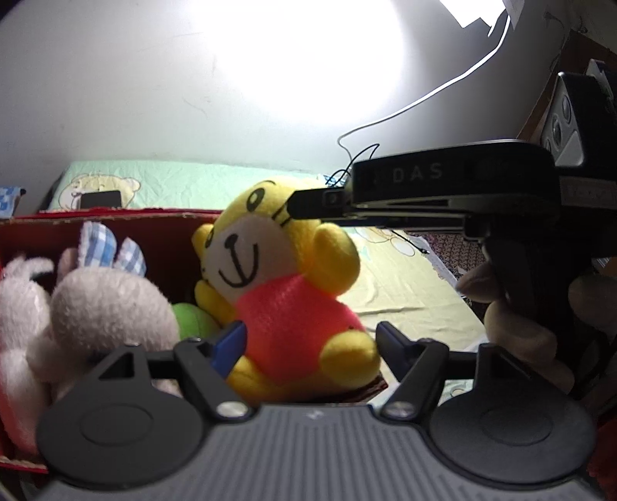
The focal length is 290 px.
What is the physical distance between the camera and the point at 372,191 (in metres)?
0.106

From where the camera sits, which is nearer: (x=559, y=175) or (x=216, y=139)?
(x=559, y=175)

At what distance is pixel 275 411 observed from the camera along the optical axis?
5.9 centimetres

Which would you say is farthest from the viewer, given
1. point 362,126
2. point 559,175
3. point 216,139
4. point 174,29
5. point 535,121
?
point 535,121

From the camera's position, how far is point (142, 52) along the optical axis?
1.145 ft

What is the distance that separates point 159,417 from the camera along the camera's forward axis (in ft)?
0.165

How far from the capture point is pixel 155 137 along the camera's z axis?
48.9cm

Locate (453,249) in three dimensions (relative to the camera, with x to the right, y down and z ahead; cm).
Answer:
(59.9, -3.2, 117.3)

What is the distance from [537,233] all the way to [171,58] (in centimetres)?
59.6

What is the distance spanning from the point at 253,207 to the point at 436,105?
34.50 inches

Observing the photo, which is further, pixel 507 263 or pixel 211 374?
pixel 507 263

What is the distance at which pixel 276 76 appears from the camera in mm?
527

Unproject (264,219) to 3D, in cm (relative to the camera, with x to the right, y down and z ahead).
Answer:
(-3.7, -2.6, 19.5)

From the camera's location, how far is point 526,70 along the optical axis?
0.834 meters

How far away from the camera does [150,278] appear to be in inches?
9.93

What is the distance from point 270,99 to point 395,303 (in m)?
0.500

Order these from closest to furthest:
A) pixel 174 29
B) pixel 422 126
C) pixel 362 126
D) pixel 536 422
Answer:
pixel 536 422 < pixel 174 29 < pixel 362 126 < pixel 422 126

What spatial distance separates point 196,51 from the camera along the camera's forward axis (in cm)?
40.7

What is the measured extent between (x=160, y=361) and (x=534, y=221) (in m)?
0.155

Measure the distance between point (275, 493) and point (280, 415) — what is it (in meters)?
0.022

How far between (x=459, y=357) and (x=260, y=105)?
62.7 centimetres

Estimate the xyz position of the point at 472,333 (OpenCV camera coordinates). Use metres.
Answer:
(0.314, 0.159, 0.512)

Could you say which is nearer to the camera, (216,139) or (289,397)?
(289,397)
